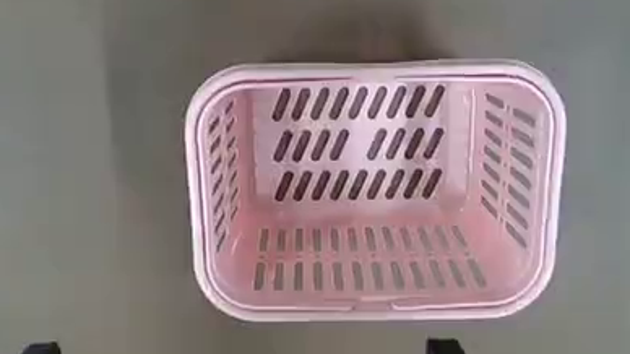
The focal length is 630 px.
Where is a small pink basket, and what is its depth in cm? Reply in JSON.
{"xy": [359, 190], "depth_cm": 62.2}
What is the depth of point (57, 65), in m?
0.603
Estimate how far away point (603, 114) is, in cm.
59.1
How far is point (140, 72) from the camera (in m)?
0.601
